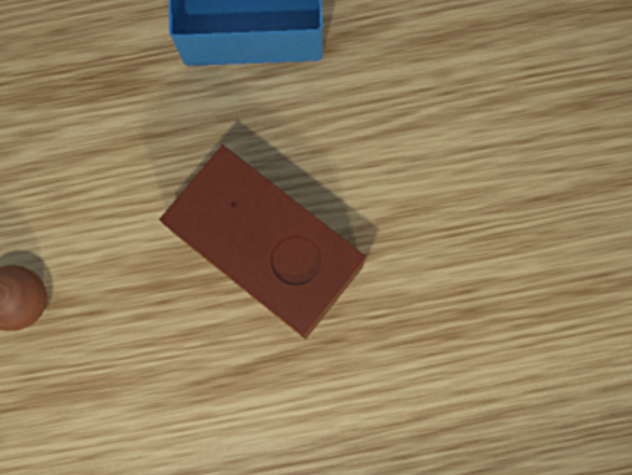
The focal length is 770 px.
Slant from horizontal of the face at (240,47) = 90 deg
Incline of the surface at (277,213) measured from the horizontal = 0 deg
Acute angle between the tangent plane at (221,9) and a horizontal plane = 0 deg
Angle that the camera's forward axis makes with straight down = 10 deg
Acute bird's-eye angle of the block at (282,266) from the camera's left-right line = 39 deg
